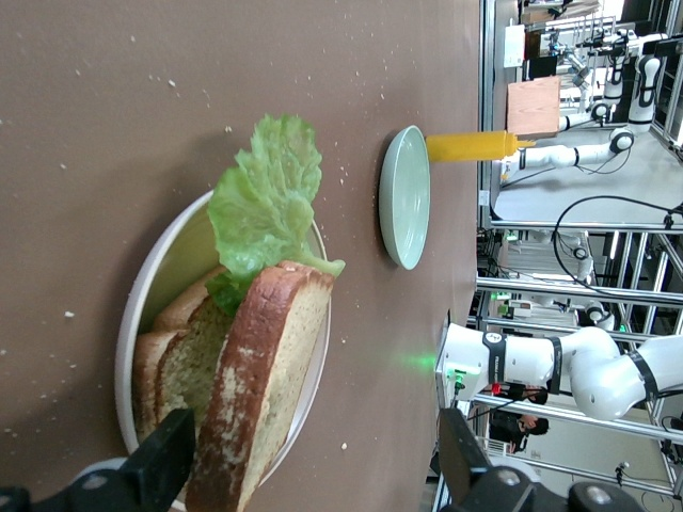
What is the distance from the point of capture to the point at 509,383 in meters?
1.022

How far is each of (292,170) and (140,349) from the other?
0.382 ft

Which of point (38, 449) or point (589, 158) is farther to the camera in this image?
point (589, 158)

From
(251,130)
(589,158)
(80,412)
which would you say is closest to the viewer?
(80,412)

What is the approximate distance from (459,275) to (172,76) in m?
1.131

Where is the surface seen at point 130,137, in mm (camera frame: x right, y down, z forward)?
(-103, -60, 198)

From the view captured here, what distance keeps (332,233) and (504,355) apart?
72.7 cm

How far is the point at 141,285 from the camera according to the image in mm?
189

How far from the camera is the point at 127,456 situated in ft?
0.683

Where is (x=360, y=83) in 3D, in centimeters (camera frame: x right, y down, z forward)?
(1.6, -19.3, 45.0)

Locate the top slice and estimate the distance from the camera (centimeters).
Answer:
(261, 373), 15.4 centimeters

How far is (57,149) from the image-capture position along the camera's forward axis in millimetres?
168

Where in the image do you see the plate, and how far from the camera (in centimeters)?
(179, 258), 21.8 centimeters

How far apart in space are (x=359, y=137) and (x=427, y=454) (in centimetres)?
79.4

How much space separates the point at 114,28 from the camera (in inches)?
7.37

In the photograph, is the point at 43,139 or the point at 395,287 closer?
the point at 43,139

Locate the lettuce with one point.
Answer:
[266, 196]

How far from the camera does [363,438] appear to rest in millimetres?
538

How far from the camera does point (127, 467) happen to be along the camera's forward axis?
0.373 feet

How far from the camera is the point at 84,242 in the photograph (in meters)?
0.181
